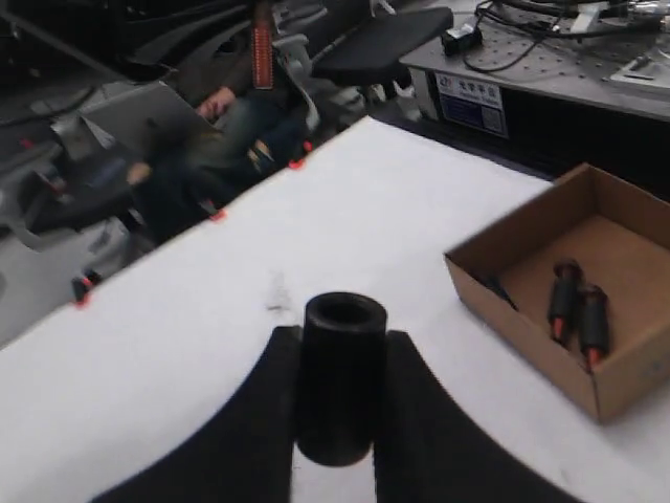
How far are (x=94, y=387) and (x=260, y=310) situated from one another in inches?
6.95

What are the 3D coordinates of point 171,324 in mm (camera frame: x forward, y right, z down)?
(541, -174, 100)

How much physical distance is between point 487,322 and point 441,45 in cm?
45.7

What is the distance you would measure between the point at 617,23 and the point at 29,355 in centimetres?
74.8

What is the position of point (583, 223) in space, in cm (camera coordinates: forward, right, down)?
(43.8, 20.8, -0.5)

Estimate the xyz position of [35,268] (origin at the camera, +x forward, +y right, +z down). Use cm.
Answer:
(205.9, -119.9, 15.7)

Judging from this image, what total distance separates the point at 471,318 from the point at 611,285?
103 mm

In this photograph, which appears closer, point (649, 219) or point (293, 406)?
point (293, 406)

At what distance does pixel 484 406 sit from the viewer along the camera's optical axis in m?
0.348

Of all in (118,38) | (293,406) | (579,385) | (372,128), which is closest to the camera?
(293,406)

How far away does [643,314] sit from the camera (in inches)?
13.92

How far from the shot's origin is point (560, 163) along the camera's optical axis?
54.0 centimetres

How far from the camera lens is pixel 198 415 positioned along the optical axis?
0.430m

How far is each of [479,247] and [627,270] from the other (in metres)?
0.107

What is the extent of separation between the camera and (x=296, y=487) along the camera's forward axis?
1.144 ft

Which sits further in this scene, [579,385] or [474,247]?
[474,247]

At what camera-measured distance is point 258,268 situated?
22.13 inches

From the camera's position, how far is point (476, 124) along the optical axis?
26.24 inches

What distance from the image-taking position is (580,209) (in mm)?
444

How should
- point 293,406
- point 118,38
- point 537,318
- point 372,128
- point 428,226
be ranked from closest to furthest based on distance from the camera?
point 293,406
point 118,38
point 537,318
point 428,226
point 372,128

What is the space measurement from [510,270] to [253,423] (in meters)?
0.384

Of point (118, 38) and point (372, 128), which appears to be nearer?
point (118, 38)

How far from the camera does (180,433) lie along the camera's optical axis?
0.422m
